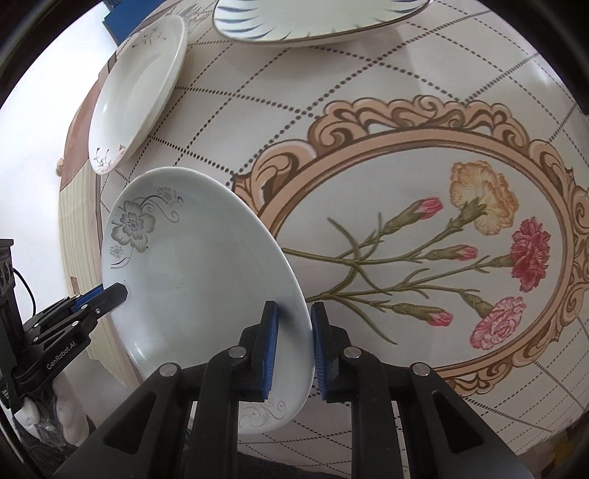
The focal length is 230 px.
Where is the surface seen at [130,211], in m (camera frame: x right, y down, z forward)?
(-0.120, -0.029, 0.136)

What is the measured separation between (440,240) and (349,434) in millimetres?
184

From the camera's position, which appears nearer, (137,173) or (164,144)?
(164,144)

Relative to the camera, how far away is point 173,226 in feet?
0.460

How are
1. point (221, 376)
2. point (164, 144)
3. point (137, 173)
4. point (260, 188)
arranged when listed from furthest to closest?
point (137, 173)
point (164, 144)
point (260, 188)
point (221, 376)

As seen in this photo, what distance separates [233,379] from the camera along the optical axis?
6.5 centimetres

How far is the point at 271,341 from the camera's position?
85 mm

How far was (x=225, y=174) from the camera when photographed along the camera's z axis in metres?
0.155

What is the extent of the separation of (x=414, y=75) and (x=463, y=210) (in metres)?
0.091

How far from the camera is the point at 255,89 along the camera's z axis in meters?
0.135

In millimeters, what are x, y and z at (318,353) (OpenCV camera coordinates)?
(10, 41, 84)

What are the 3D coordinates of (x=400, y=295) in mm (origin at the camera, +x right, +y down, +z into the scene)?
(65, 27, 125)

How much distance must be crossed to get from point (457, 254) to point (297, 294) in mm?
97

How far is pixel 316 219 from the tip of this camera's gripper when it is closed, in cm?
5.7

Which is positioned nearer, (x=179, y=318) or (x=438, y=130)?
(x=438, y=130)

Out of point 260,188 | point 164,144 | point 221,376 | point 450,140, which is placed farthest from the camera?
point 164,144

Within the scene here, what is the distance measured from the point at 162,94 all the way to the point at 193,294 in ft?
0.545

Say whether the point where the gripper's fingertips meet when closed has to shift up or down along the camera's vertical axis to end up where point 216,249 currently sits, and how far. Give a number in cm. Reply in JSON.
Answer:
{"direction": "up", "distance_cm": 3.7}

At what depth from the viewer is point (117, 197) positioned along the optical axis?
21.7 cm

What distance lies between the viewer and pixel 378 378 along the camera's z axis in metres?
0.061

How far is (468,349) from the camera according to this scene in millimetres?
110

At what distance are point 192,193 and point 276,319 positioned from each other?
8.1 centimetres

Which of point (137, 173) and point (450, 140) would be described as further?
point (137, 173)

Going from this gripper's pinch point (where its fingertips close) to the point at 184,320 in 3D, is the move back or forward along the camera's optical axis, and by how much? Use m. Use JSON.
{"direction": "forward", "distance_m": 0.033}

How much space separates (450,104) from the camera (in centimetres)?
9.2

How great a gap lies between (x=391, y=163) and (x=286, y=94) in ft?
0.276

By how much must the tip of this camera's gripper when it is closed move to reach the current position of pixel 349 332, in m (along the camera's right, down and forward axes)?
(0.036, 0.018, 0.011)
